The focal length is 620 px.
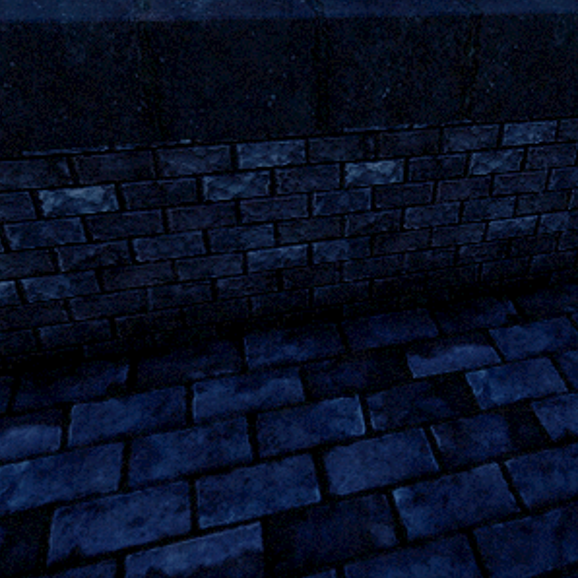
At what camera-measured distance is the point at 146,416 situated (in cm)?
316

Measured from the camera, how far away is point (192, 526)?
2.75 meters

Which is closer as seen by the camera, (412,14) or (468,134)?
(412,14)

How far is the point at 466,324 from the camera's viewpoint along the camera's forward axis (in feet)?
11.3

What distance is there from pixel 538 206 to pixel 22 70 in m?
2.54

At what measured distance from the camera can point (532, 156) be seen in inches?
121

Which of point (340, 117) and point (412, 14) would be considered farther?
point (340, 117)

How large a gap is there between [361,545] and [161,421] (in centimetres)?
109

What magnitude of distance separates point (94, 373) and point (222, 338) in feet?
2.04

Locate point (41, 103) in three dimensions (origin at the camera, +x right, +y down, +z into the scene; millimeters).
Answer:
(-941, -749, 2616)

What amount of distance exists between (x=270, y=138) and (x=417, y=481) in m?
1.65

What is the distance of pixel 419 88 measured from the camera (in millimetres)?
2740

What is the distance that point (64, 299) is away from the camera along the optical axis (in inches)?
128

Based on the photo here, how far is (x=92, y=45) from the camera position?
8.15ft

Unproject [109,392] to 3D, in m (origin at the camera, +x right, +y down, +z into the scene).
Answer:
(-0.81, 0.46, 3.31)

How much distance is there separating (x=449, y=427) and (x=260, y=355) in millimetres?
1035

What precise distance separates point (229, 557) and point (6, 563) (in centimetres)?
81

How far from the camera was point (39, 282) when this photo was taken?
10.4 ft

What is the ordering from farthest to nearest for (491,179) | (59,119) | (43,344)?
(43,344) > (491,179) > (59,119)

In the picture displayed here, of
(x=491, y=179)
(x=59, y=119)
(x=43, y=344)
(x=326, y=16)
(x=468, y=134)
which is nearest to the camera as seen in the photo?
(x=326, y=16)

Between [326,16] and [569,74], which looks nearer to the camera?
[326,16]

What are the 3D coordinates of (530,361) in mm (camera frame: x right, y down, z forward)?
(1301, 387, 3215)

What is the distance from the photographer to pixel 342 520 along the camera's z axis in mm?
2686
